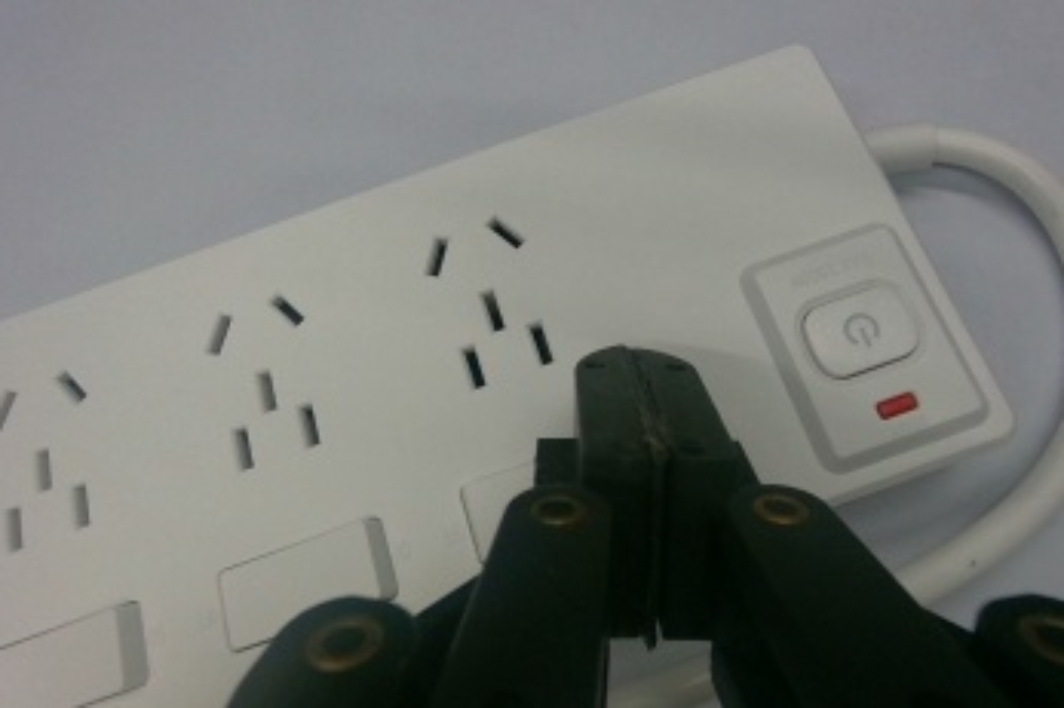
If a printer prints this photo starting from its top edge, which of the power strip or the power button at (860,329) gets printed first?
the power button
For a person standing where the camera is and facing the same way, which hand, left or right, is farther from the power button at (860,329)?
left
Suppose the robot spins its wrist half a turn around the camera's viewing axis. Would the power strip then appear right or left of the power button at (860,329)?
right
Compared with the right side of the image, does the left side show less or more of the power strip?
more
